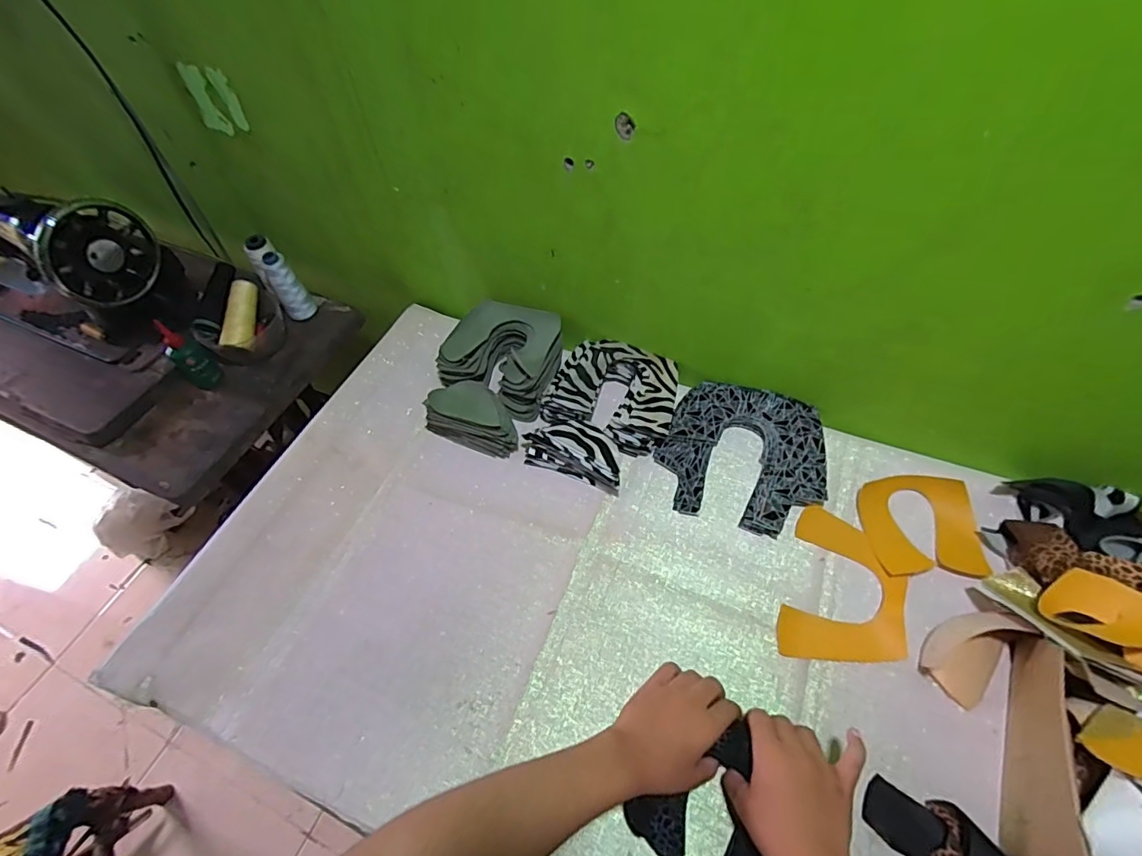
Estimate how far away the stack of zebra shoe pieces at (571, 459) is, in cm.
65.6
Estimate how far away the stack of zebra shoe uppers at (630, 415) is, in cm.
70.0
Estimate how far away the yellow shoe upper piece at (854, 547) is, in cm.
56.3
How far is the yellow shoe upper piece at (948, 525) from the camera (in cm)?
59.2
